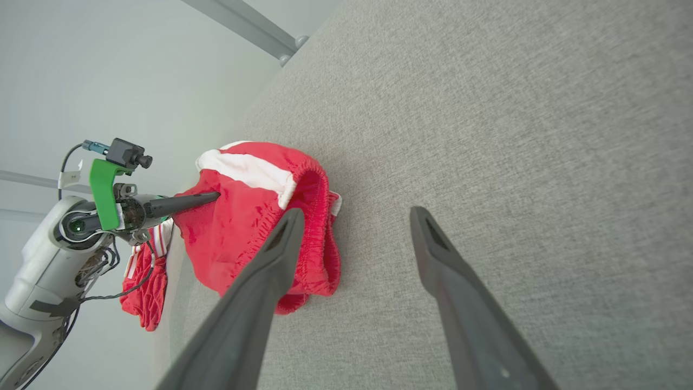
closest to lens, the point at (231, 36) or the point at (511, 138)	The point at (511, 138)
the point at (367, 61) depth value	223 mm
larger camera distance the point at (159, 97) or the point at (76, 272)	The point at (159, 97)
